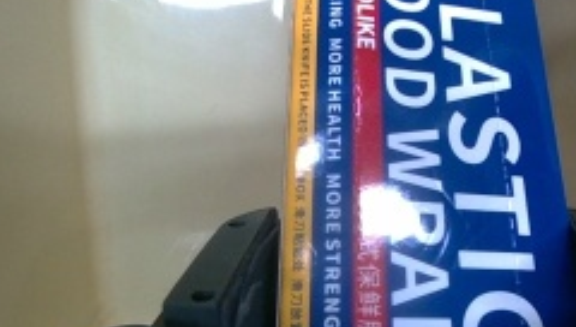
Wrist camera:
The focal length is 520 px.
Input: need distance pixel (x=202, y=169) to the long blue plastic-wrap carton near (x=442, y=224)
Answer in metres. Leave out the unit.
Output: 0.16
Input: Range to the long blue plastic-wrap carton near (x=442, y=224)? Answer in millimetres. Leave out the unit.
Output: 81
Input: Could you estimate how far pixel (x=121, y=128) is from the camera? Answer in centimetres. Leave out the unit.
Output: 22
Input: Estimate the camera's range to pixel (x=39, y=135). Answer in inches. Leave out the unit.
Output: 7
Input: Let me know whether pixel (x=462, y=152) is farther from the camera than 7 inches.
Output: No
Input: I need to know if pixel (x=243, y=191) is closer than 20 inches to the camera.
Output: Yes
